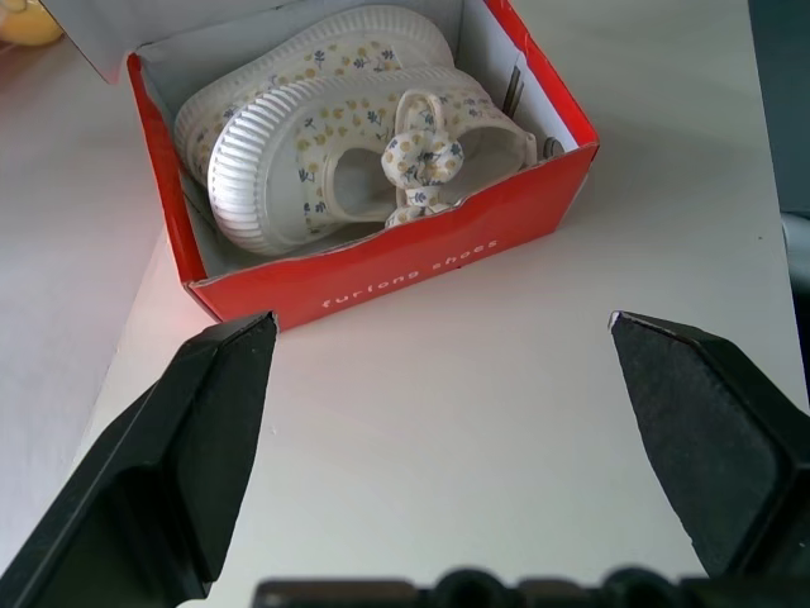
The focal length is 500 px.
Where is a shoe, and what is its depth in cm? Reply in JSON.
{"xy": [305, 158], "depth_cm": 21.8}
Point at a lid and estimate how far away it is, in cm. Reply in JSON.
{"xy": [110, 28], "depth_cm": 22.1}
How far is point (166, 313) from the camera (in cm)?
25.5
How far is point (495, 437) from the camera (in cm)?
23.8
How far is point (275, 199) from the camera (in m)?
0.217
